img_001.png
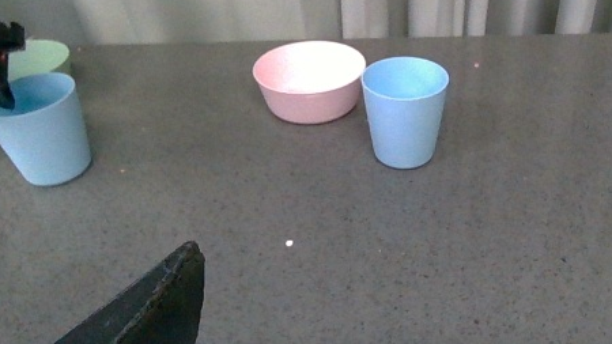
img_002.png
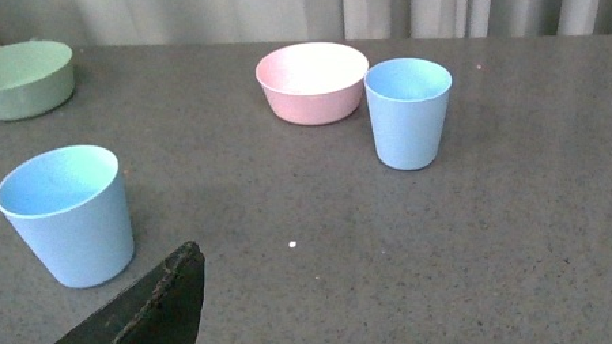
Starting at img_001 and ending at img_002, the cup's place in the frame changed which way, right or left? Left.
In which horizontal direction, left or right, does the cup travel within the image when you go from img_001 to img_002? Left.
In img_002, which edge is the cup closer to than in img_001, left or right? Left.
